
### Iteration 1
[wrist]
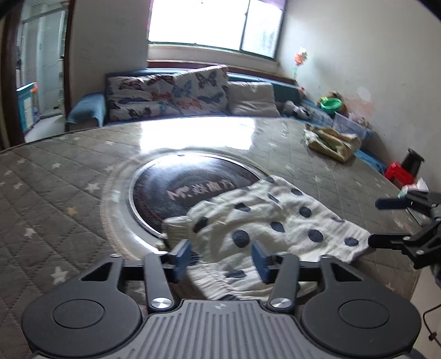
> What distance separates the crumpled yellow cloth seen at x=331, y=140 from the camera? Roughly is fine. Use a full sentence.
The distance between the lens and the crumpled yellow cloth seen at x=331, y=140 is 23 in.
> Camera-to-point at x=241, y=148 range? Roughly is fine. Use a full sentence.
The point at x=241, y=148 is at a depth of 19 in.

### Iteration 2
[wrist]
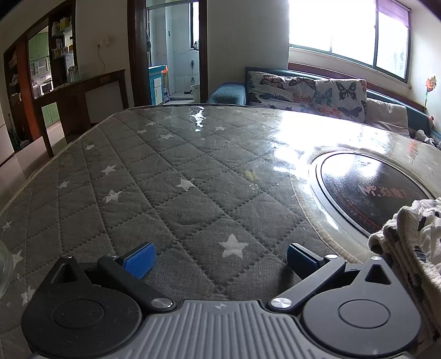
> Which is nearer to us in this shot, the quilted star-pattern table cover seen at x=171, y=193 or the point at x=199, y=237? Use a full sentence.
Of the point at x=199, y=237 and the quilted star-pattern table cover seen at x=171, y=193, the one nearer the lens is the point at x=199, y=237.
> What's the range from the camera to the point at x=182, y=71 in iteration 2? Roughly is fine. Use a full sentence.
By my estimate, the point at x=182, y=71 in iteration 2 is 143 in from the camera.
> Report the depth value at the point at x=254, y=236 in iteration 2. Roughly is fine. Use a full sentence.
The range from the camera to the point at x=254, y=236 in iteration 2 is 7 in.
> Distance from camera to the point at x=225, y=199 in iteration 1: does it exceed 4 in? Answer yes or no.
yes
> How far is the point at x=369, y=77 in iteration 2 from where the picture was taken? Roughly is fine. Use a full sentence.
Measured from the camera, the point at x=369, y=77 in iteration 2 is 72 in away.
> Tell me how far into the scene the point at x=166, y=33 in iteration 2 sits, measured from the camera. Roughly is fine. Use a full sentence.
From where the picture was taken, the point at x=166, y=33 in iteration 2 is about 117 in away.
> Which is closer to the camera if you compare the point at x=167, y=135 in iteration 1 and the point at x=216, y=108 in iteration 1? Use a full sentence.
Of the two, the point at x=167, y=135 in iteration 1 and the point at x=216, y=108 in iteration 1, the one nearest the camera is the point at x=167, y=135 in iteration 1.
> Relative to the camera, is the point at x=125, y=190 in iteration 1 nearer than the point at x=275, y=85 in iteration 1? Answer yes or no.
yes
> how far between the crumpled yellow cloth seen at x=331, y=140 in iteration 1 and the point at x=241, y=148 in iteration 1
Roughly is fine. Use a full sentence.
A straight line from the crumpled yellow cloth seen at x=331, y=140 in iteration 1 to the point at x=241, y=148 in iteration 1 would be 13 in long.
